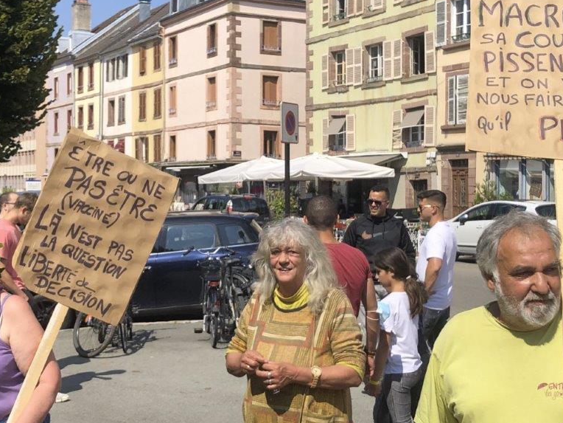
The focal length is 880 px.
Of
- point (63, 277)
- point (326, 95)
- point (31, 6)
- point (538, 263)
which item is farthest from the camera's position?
point (326, 95)

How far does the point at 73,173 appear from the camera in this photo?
153 inches

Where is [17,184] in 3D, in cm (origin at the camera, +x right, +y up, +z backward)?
(-2320, 240, -7764)

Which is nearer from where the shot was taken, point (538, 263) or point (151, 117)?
point (538, 263)

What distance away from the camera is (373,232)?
7.20 metres

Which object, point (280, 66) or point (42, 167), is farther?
point (42, 167)

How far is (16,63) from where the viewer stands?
19.7 m

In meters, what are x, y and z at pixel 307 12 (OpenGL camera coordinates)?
(1.21, 9.15, -40.63)

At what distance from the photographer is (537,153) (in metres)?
3.15

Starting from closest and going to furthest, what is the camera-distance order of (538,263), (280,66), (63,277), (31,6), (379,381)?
(538,263), (63,277), (379,381), (31,6), (280,66)

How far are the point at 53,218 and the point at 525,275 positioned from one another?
82.2 inches

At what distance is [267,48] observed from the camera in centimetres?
4684

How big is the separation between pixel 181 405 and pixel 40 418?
439 centimetres

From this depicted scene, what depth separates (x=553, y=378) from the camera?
265 centimetres

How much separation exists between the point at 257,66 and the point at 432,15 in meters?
14.8

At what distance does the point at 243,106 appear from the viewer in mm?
46187

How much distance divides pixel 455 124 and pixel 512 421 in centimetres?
3013

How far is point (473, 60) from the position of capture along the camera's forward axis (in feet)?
10.7

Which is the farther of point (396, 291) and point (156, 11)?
point (156, 11)

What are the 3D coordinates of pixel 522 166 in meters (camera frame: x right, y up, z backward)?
(8.18, 1.52, -29.84)

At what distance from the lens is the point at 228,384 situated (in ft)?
28.3

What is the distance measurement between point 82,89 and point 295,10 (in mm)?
21885

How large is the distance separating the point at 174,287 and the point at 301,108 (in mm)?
35963
